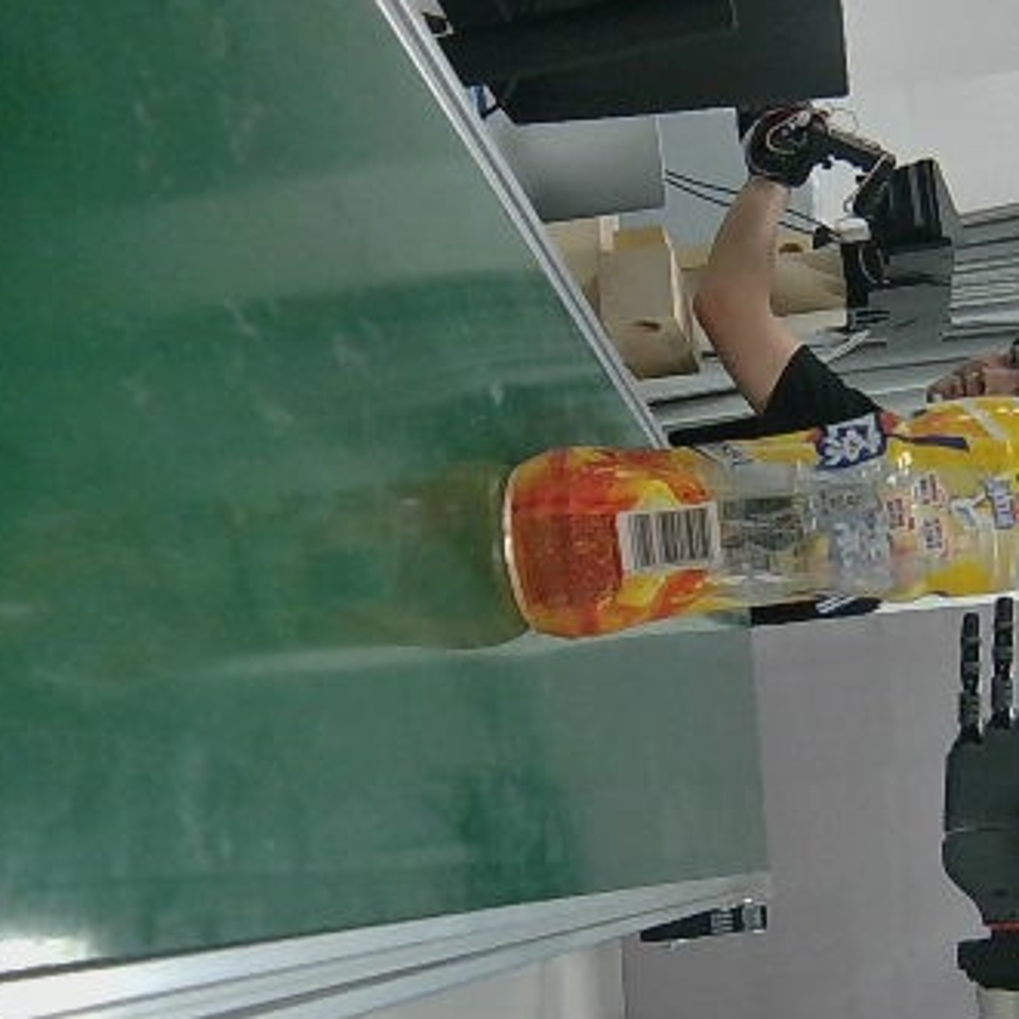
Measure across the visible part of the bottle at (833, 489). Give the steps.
True span ≈ 6.0 cm
Edges: (826, 428), (847, 596)
Span in pixels = √((847 − 826)² + (596 − 428)²) = 169 px
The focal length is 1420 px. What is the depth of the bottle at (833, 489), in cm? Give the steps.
Depth = focal length × true span ÷ span in pixels = 1420 × 6.0 ÷ 169 = 50.4 cm
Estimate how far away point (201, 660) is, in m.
0.261
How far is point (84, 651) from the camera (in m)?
0.223
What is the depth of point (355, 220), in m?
0.366
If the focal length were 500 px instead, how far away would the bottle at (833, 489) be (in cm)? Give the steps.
Depth = focal length × true span ÷ span in pixels = 500 × 6.0 ÷ 169 = 17.8 cm
